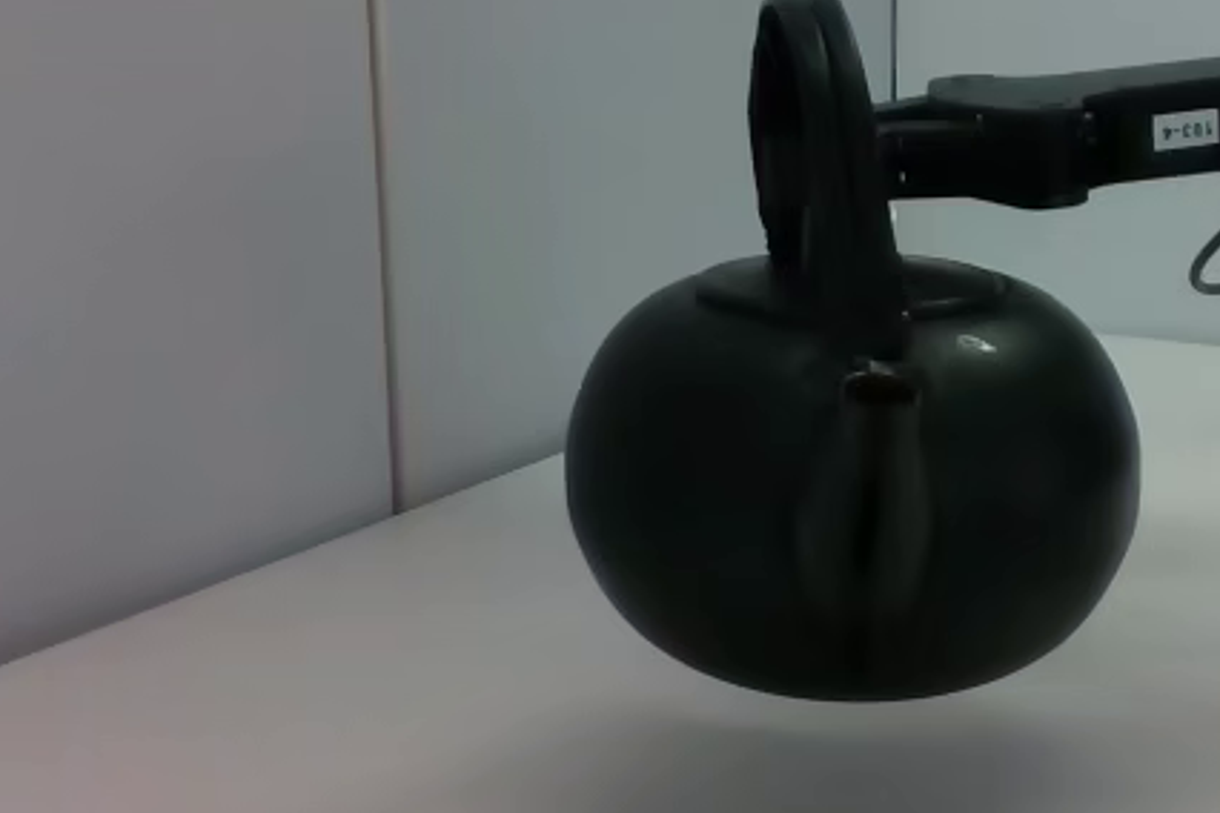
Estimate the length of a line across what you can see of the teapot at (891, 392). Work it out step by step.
Real span ≈ 10.5 cm
Opposite edges: (673, 287), (1135, 509)
Span in pixels = √((1135 − 673)² + (509 − 287)²) = 513 px
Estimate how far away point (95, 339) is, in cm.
55.1
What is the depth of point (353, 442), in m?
0.645
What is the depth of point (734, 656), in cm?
34.1
